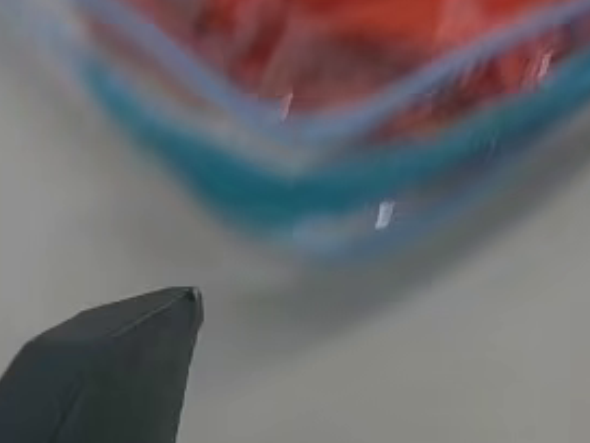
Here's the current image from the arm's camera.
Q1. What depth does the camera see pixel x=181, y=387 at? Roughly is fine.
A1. 99 millimeters

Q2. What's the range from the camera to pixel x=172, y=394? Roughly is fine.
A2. 94 millimeters

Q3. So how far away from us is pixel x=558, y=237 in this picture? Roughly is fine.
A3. 195 millimeters

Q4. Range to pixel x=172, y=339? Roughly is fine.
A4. 96 millimeters

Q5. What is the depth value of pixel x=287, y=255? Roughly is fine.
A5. 205 millimeters

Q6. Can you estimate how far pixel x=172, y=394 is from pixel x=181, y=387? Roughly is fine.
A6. 5 millimeters

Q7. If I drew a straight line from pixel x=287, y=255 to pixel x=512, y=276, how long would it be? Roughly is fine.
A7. 53 millimeters

